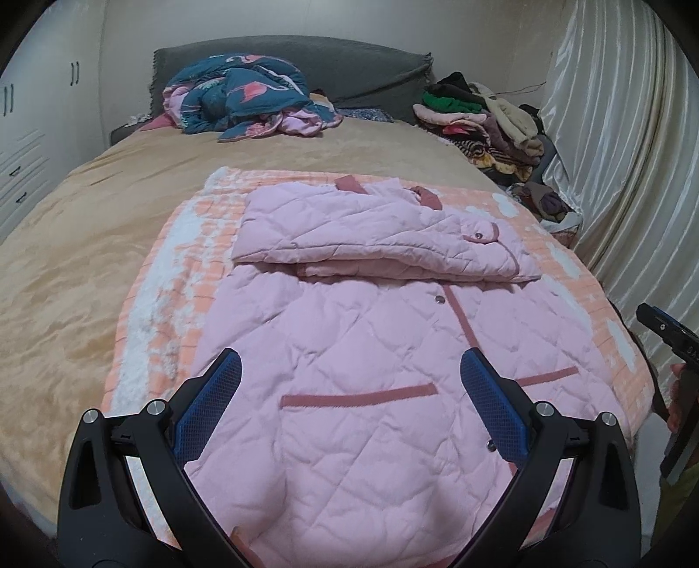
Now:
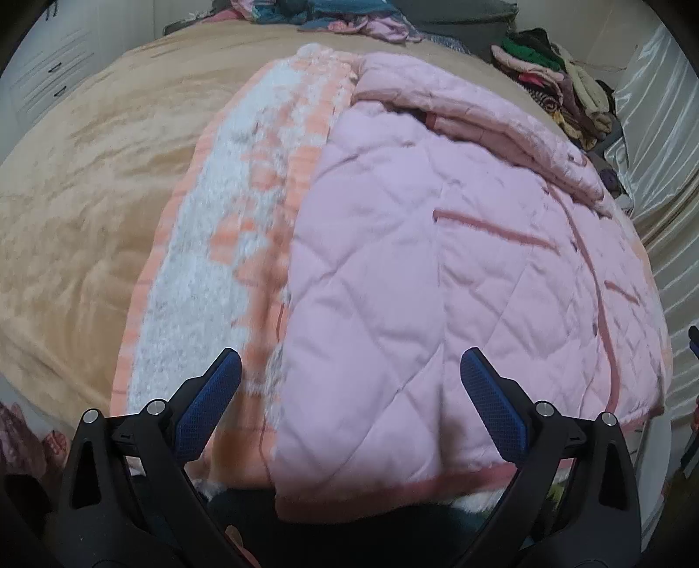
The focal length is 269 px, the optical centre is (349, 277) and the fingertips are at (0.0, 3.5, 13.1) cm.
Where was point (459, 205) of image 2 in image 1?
[308, 384]
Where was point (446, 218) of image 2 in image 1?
[290, 405]
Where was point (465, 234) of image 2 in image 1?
[305, 418]
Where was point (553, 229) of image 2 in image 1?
[432, 360]
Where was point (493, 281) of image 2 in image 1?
[331, 456]
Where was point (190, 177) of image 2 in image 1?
[114, 372]
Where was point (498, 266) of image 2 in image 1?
[336, 444]
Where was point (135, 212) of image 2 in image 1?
[85, 400]
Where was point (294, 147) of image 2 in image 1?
[184, 332]
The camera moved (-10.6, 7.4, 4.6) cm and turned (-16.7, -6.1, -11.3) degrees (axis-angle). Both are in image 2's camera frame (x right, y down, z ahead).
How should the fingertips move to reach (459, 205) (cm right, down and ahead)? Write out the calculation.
Match in image 1: (308, 384)
Lens distortion: too large to triangulate
Depth ≈ 18.3 cm
Right of the camera ≈ 8.2 cm
Down from the camera ≈ -5.4 cm
Offset = (right, down, depth) − fingertips = (8.2, -5.4, 18.3) − (0.0, 3.5, 13.1) = (8.2, -8.9, 5.2) cm
If I closed now, would that point be between the fingertips? no
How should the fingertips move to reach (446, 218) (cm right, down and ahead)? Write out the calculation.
Match in image 1: (290, 405)
Lens distortion: too large to triangulate
Depth ≈ 17.0 cm
Right of the camera ≈ 6.5 cm
Down from the camera ≈ -4.0 cm
Offset = (right, down, depth) − fingertips = (6.5, -4.0, 17.0) − (0.0, 3.5, 13.1) = (6.5, -7.5, 3.9) cm
If I closed now, would that point be between the fingertips? no
